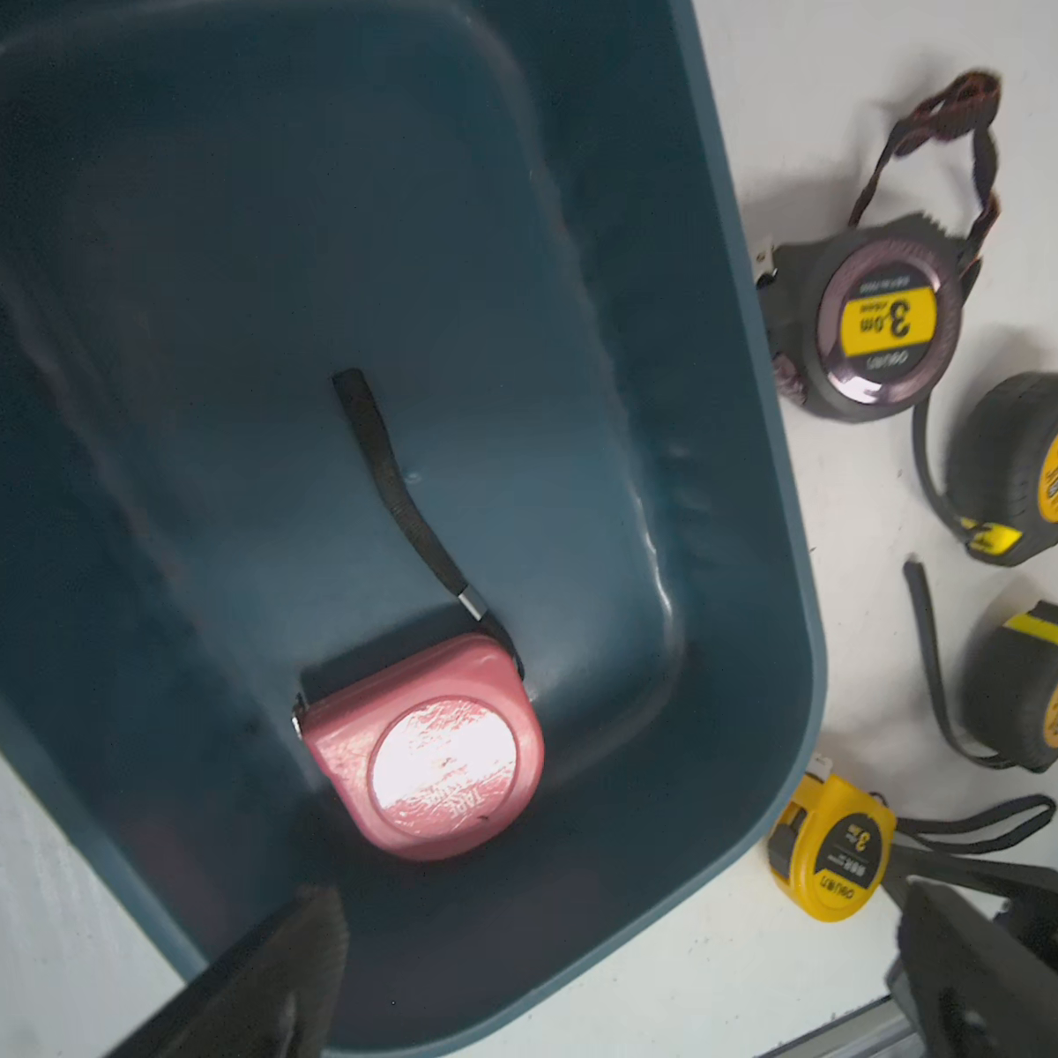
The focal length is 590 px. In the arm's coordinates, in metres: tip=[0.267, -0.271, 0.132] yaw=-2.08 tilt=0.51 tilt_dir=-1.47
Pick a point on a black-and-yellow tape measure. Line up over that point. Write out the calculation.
Black-and-yellow tape measure: pixel (1045, 663)
Where the gripper would land: (444, 675)
Gap right in the picture ~ 0.286 m
Gap up in the picture ~ -0.035 m (measured parallel to the ground, though from here the point appears above the landing spot)
Picture right, in the arm's axes = (cos(yaw), sin(yaw)) = (cos(-2.08), sin(-2.08)) = (-0.487, -0.873)
Picture up, in the arm's axes = (-sin(yaw), cos(yaw)) = (0.873, -0.487)
Move = gap right * picture right + gap up * picture up = 0.286 * (-0.487, -0.873) + (-0.035) * (0.873, -0.487) = (-0.170, -0.233) m
Goal = tip + move = (0.267, -0.271) + (-0.170, -0.233) = (0.097, -0.504) m
Length of the move = sqrt((-0.170)**2 + (-0.233)**2) = 0.288 m
Lined up to begin with (within 0.02 m)? 0.288 >= 0.02, so no
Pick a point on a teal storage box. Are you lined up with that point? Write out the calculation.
Teal storage box: pixel (75, 233)
Where the gripper would land: (444, 675)
Gap right in the picture ~ -0.079 m
Gap up in the picture ~ 0.111 m
Picture right, in the arm's axes = (cos(yaw), sin(yaw)) = (cos(-2.08), sin(-2.08)) = (-0.487, -0.873)
Picture up, in the arm's axes = (-sin(yaw), cos(yaw)) = (0.873, -0.487)
Move = gap right * picture right + gap up * picture up = -0.079 * (-0.487, -0.873) + 0.111 * (0.873, -0.487) = (0.135, 0.015) m
Goal = tip + move = (0.267, -0.271) + (0.135, 0.015) = (0.402, -0.256) m
Length of the move = sqrt(0.135**2 + 0.015**2) = 0.136 m
Lined up (within 0.02 m)? 0.136 >= 0.02, so no
